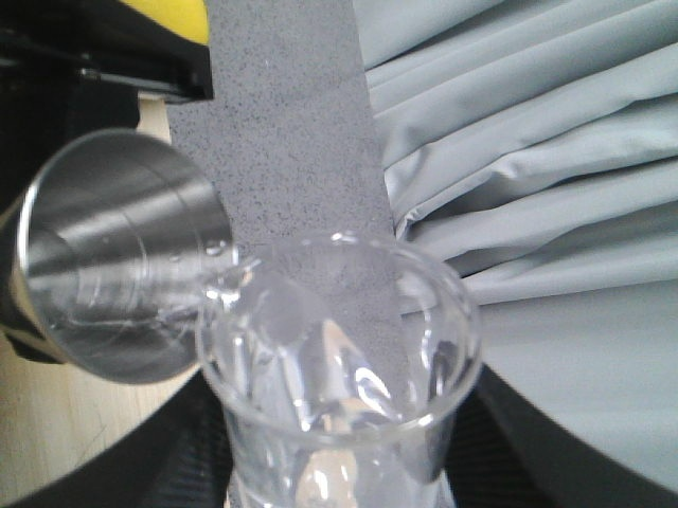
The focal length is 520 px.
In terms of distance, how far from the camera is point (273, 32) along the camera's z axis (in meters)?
0.45

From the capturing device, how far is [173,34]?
0.525 feet

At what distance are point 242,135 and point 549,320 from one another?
1.208ft

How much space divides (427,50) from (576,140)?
0.20 meters

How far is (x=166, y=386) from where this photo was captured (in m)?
0.26

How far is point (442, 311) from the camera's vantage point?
0.13 m

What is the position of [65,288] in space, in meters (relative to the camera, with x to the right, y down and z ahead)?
(-0.061, 0.010, 0.114)

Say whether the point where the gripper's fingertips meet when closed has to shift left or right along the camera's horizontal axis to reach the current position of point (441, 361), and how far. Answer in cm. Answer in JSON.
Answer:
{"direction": "right", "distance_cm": 2.1}

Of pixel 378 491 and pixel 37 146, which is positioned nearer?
pixel 378 491

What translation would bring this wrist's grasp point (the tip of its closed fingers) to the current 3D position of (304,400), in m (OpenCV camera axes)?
(-0.010, 0.005, 0.005)

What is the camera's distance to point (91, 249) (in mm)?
116

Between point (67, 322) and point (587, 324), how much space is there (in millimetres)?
521

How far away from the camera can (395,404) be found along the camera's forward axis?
0.12m

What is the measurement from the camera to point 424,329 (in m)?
0.13

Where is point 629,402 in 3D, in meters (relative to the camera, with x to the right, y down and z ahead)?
(0.267, 0.149, 0.487)

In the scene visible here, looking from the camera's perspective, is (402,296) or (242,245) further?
(242,245)

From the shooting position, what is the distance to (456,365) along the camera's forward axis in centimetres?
10.2

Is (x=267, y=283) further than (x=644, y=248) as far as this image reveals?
No

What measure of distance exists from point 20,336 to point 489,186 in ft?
1.54

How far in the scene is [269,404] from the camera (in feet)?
0.39

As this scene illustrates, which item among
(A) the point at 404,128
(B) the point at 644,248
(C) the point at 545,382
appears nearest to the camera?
(B) the point at 644,248

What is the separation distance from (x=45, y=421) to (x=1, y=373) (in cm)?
2.7

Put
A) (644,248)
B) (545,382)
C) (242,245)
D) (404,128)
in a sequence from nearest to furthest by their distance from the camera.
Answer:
(242,245) → (644,248) → (545,382) → (404,128)

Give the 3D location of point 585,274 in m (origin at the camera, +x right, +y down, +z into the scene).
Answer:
(0.222, 0.029, 0.479)

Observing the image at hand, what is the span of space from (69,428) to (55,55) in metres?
0.16

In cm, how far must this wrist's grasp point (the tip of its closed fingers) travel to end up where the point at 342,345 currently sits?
1.4

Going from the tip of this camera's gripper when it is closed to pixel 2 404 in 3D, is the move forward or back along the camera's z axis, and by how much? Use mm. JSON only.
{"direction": "forward", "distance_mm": 81}
